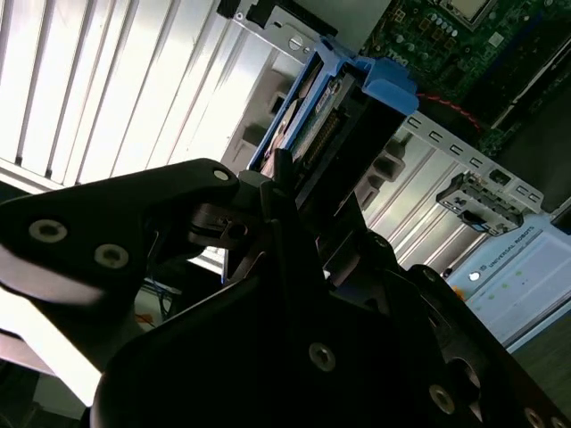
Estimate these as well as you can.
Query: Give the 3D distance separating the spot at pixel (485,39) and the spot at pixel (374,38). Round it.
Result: 0.12 metres
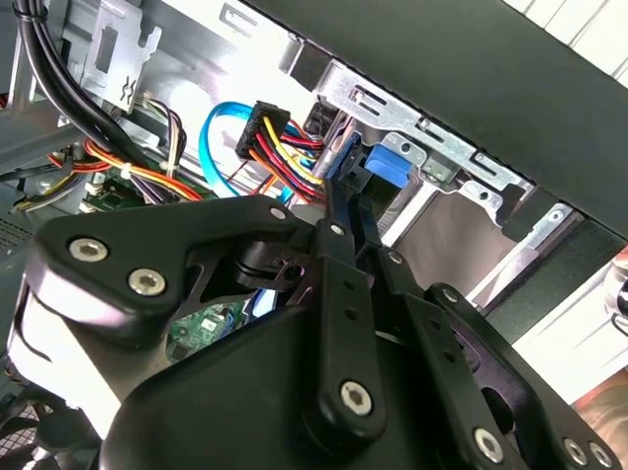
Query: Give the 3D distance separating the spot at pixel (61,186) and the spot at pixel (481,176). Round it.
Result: 0.32 metres
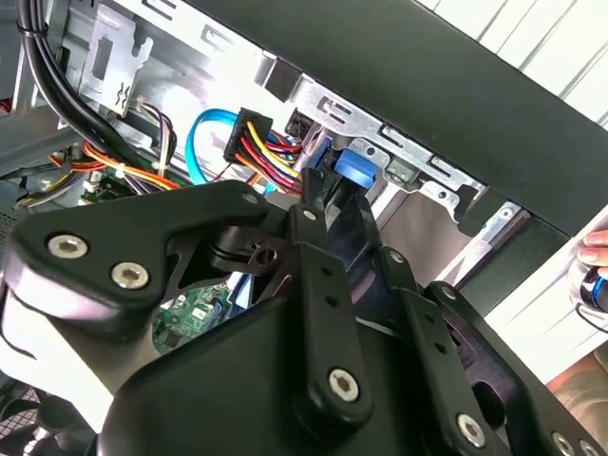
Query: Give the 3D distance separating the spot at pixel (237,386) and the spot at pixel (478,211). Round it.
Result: 0.12 metres
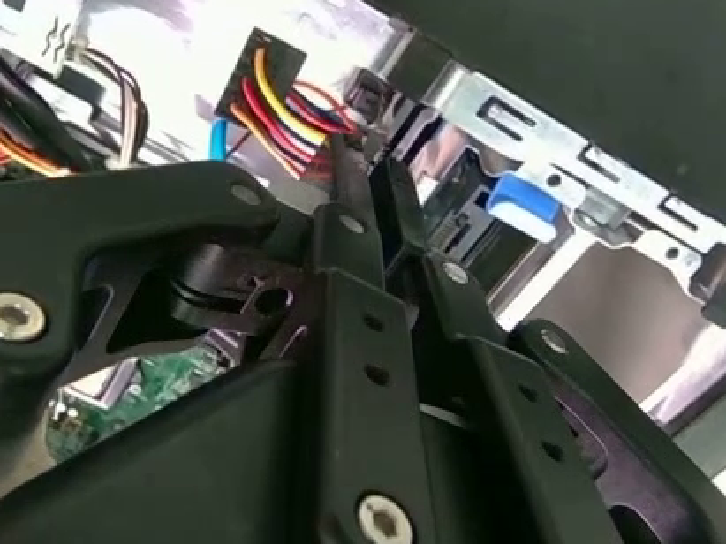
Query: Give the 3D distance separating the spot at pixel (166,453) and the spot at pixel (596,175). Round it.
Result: 0.11 metres
